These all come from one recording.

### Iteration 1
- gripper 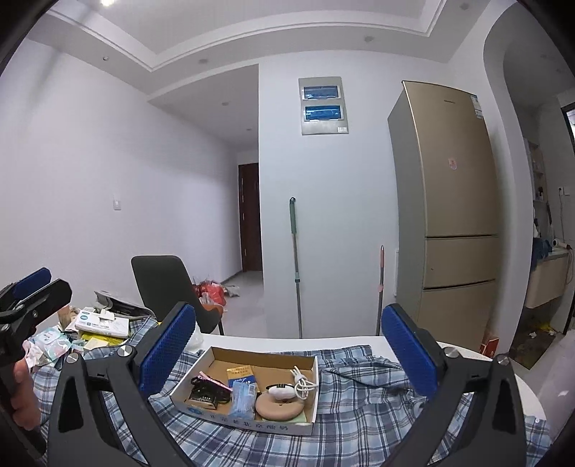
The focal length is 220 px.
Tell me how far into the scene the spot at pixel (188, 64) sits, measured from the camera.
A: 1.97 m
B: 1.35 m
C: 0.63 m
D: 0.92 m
B

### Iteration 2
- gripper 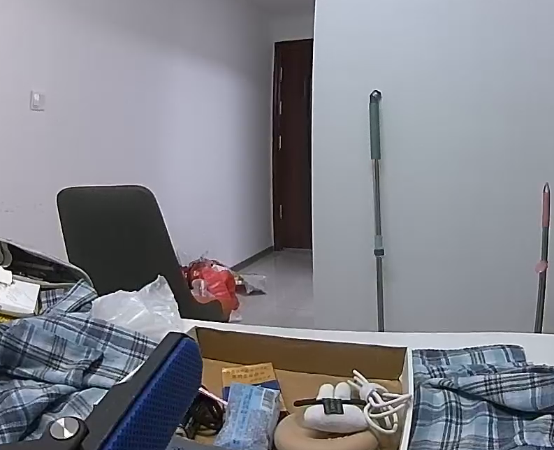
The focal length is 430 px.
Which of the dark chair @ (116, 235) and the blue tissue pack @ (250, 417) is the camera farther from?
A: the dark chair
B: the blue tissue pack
A
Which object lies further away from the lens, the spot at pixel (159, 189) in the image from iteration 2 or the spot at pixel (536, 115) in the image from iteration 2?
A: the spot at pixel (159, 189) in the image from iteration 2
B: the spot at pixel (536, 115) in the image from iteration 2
A
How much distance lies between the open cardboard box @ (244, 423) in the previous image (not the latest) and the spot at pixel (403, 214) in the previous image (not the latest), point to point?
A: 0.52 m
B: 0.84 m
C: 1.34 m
C
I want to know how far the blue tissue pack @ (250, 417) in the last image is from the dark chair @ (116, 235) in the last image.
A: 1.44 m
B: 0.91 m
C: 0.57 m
B
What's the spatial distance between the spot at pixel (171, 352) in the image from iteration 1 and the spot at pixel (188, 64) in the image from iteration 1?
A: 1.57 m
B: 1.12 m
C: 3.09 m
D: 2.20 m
D
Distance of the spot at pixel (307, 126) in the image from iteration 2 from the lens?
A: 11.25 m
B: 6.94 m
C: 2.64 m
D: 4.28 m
D
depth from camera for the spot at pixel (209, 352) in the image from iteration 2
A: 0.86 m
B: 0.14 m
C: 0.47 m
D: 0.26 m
C
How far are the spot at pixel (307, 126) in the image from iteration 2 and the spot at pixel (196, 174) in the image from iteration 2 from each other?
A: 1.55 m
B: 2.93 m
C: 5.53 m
A
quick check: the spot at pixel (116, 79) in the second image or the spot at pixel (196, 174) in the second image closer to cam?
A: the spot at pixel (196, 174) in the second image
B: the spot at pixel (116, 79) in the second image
B
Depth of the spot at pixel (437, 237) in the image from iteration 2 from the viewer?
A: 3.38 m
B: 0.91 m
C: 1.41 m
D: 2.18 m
C
